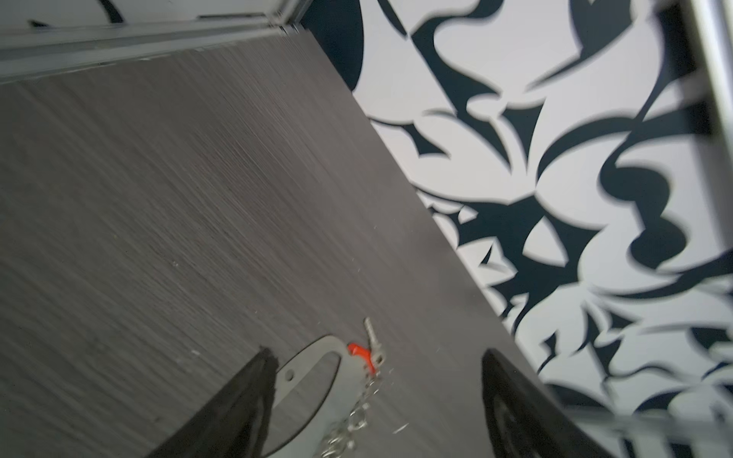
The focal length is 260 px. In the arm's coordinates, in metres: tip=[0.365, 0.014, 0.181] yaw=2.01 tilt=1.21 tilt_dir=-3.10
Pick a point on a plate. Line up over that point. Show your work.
Plate: pixel (345, 397)
Where the gripper would land: (211, 383)
Error right in the image: about 0.130 m
Error up in the image: about -0.009 m
Image right, in the arm's axes = (cos(yaw), sin(yaw)) = (cos(2.01), sin(2.01)) = (-0.425, 0.905)
Image up, in the arm's axes = (-sin(yaw), cos(yaw)) = (-0.905, -0.425)
Move = error right * image right + error up * image up = 0.130 * (-0.425, 0.905) + (-0.009) * (-0.905, -0.425) = (-0.047, 0.121) m
Goal = tip + move = (0.365, 0.014) + (-0.047, 0.121) = (0.318, 0.135) m
Distance to move = sqrt((-0.047)^2 + 0.121^2) = 0.130 m
Already lined up (within 0.02 m)? 0.130 >= 0.02, so no
